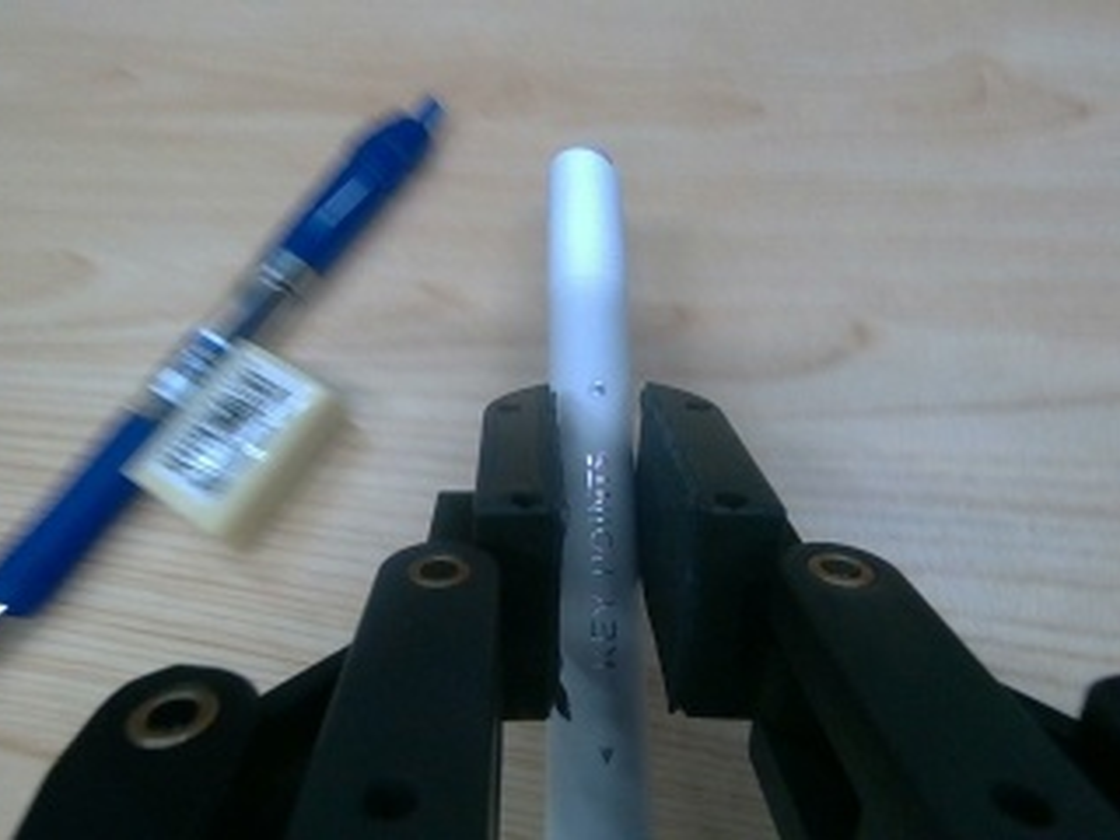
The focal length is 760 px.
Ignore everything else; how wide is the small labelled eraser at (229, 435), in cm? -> approximately 3.1cm
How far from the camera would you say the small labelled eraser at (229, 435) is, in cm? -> approximately 13.1cm
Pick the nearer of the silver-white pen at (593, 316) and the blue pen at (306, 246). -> the silver-white pen
